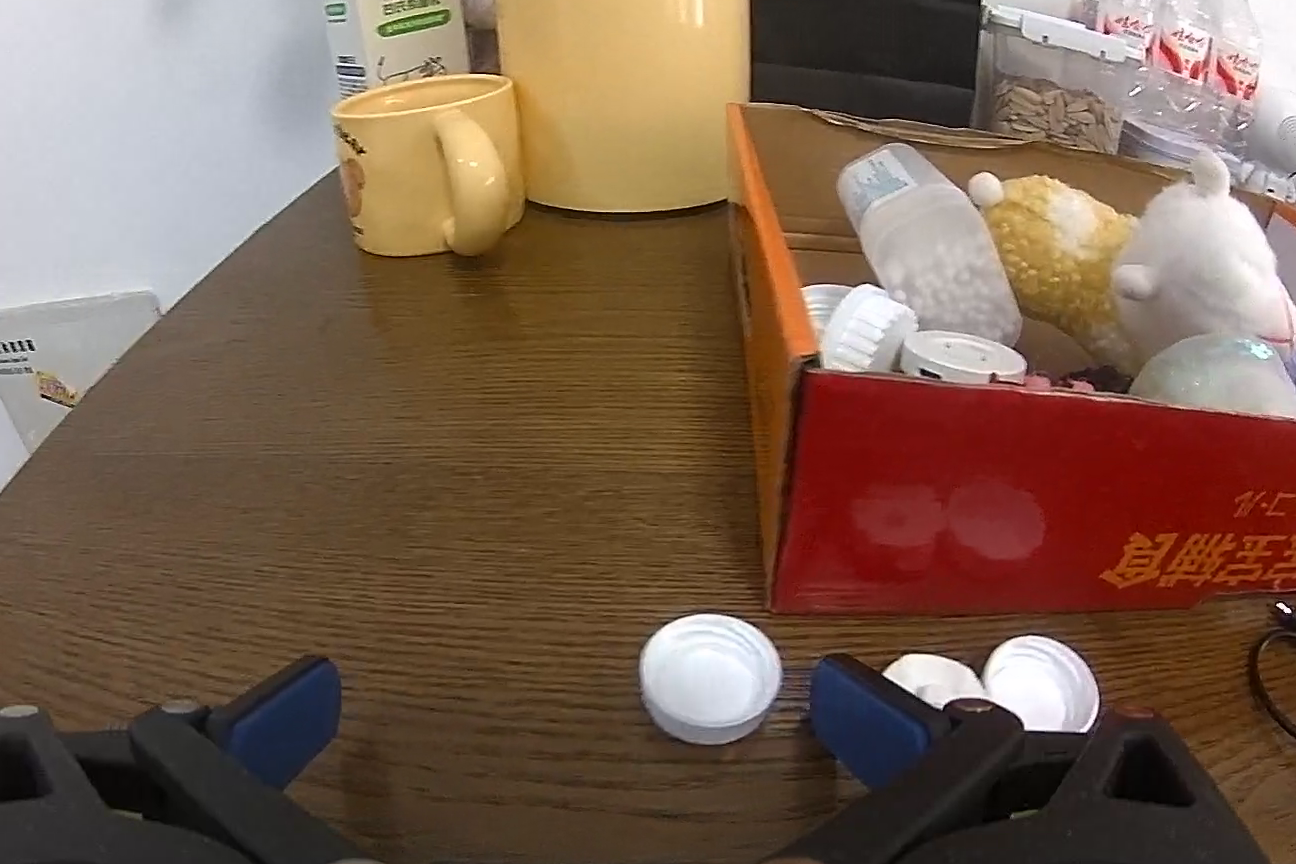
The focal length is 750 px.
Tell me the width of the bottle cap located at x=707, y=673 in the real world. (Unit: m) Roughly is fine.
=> 0.03 metres
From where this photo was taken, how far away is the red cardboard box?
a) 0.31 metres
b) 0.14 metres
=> b) 0.14 metres
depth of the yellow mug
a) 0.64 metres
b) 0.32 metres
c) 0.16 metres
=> b) 0.32 metres
